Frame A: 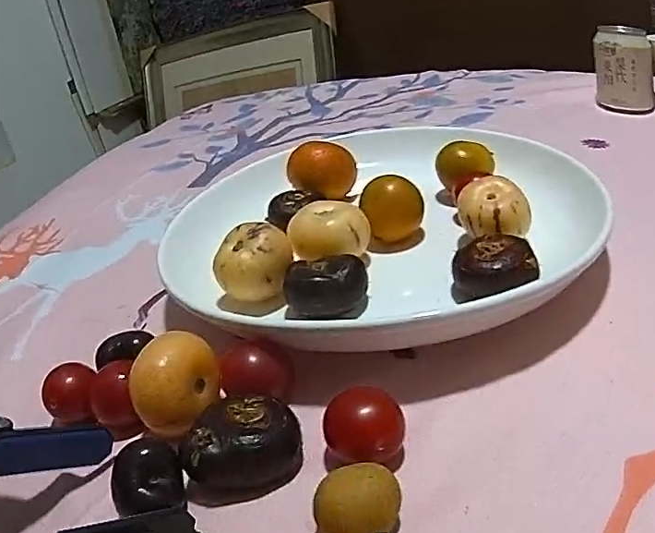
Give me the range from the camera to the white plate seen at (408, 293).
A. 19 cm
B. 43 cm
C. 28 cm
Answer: C
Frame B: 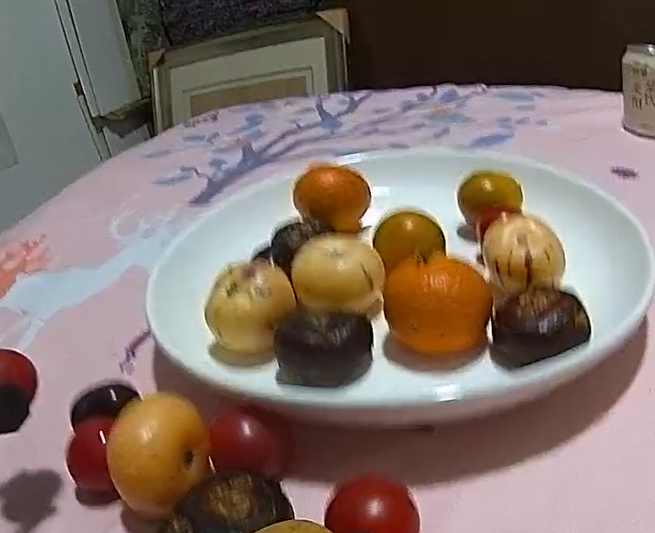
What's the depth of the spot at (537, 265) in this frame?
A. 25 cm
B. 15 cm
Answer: A
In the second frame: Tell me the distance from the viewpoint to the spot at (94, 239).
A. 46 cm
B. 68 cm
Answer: A
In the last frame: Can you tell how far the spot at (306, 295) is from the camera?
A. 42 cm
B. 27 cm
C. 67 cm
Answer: B
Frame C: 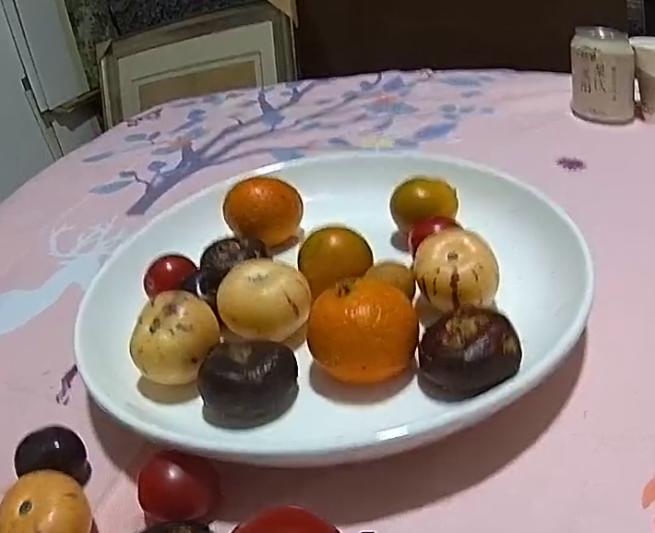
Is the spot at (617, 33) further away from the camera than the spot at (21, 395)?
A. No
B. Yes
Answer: B
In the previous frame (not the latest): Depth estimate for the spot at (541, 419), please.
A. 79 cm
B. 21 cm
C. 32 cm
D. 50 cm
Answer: B
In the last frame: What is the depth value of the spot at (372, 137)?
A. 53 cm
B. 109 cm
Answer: A
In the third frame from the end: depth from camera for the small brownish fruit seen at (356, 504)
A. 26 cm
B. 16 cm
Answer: B
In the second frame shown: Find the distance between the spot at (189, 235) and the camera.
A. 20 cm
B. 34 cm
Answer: B
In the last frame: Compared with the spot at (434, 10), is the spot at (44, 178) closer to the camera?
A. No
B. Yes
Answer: B
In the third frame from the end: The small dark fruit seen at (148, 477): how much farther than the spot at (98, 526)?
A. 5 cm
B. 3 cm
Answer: B
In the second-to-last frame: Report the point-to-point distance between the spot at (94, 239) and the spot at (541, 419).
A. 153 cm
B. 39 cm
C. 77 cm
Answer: B
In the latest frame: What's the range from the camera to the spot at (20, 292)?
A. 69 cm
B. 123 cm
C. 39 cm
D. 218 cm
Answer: C
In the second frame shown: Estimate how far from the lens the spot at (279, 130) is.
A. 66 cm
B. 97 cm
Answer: A
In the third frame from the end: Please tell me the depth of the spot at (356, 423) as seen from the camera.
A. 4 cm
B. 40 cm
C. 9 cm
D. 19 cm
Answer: D
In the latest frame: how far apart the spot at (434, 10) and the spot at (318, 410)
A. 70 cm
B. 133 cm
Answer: B
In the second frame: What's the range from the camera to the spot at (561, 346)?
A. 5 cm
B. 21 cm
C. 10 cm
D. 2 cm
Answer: B
